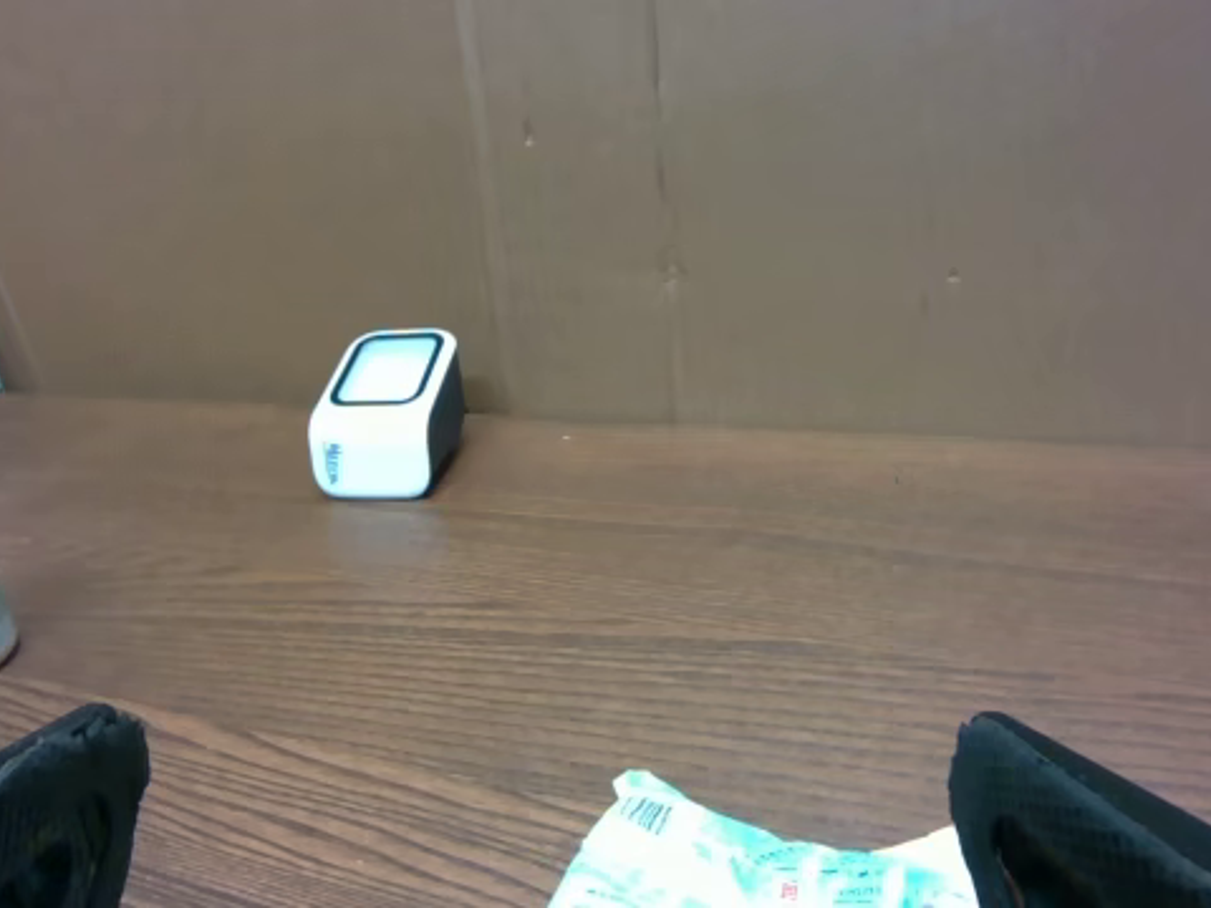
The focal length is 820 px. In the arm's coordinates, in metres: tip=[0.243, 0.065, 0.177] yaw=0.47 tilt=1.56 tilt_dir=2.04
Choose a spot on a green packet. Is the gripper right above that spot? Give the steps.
Green packet: at (667, 856)
Spot straight below the gripper: below the image
Offset right in the image: about 0.018 m
Offset up in the image: about 0.117 m
Image right, in the arm's axes = (cos(yaw), sin(yaw)) = (cos(0.47), sin(0.47)) = (0.892, 0.453)
Image up, in the arm's axes = (-sin(yaw), cos(yaw)) = (-0.453, 0.892)
Move = offset right * image right + offset up * image up = 0.018 * (0.892, 0.453) + 0.117 * (-0.453, 0.892) = (-0.037, 0.113) m
Target = tip + move = (0.243, 0.065) + (-0.037, 0.113) = (0.206, 0.178) m
Distance to move = sqrt((-0.037)^2 + 0.113^2) = 0.119 m
Lined up (within 0.02 m)? 0.119 >= 0.02, so no
